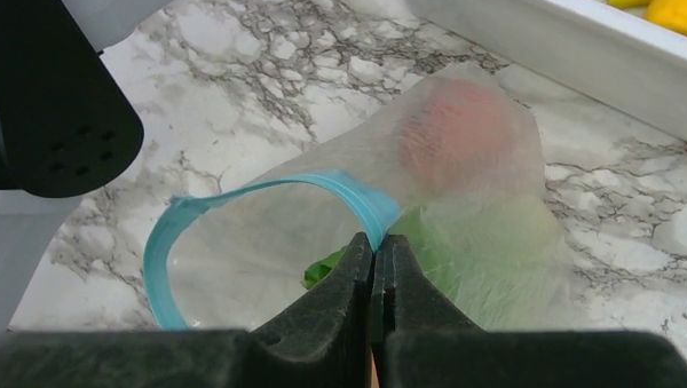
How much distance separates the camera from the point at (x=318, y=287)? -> 0.103 meters
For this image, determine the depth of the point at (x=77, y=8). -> 0.224 meters
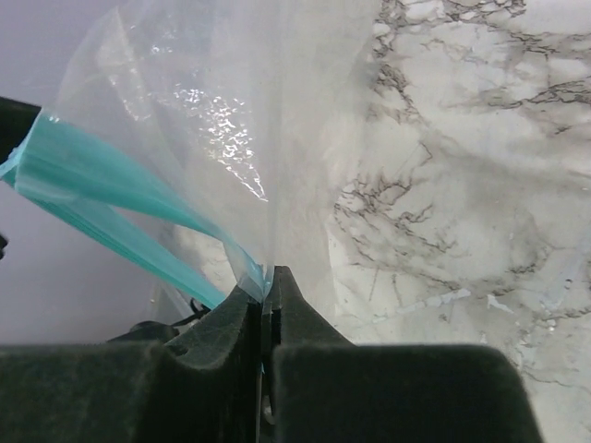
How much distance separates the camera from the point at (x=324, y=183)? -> 0.379 meters
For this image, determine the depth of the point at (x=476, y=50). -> 0.269 meters
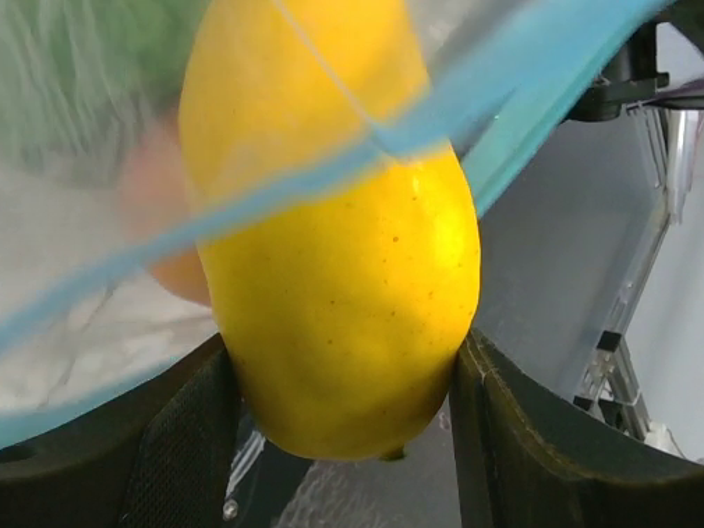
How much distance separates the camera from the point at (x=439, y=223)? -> 0.117 meters
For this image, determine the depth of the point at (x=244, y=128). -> 0.115 meters
